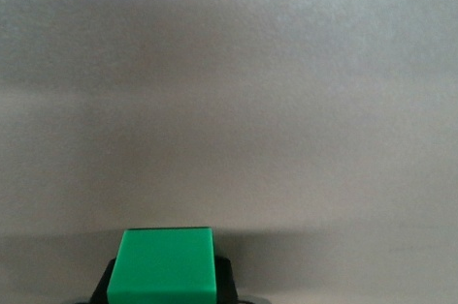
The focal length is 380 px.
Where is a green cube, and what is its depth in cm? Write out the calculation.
Position in the image: (163, 281)
Opposite edges: (109, 300), (215, 297)
Span in pixels = sqrt((215 - 109)^2 + (300 - 297)^2) = 106 px
True span ≈ 3.4 cm
Distance from the camera = focal length * true span / span in pixels = 380 * 3.4 / 106 = 12.2 cm
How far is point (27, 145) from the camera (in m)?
0.132
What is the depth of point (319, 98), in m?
0.126
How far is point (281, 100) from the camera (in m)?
0.126
